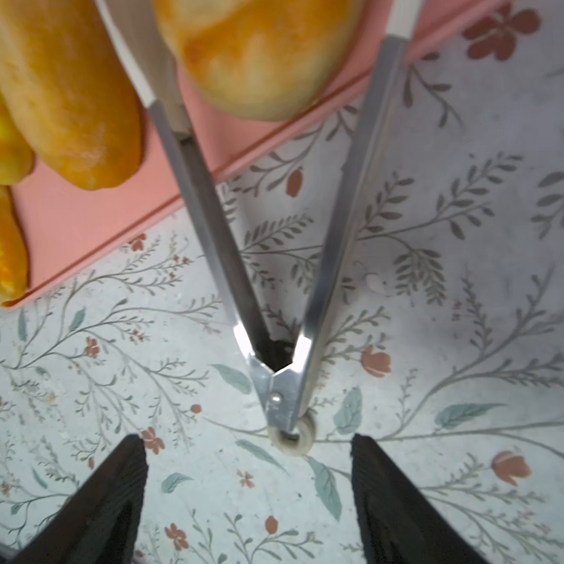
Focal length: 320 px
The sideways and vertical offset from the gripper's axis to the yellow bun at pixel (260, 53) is 0.005m to the right and 0.101m up.
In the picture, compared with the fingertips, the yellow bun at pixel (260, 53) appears higher.
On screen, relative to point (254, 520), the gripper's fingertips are higher.
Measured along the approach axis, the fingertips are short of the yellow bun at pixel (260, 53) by 0.057m.
